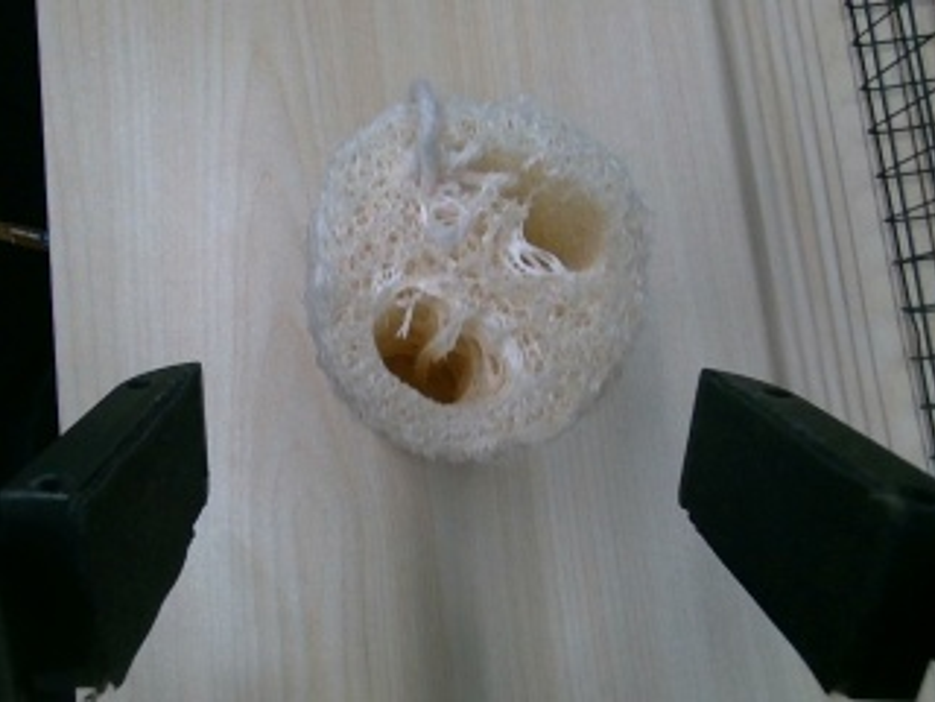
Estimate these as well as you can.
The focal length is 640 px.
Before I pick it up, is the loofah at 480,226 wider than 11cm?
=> no
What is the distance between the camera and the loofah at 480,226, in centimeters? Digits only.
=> 10.5
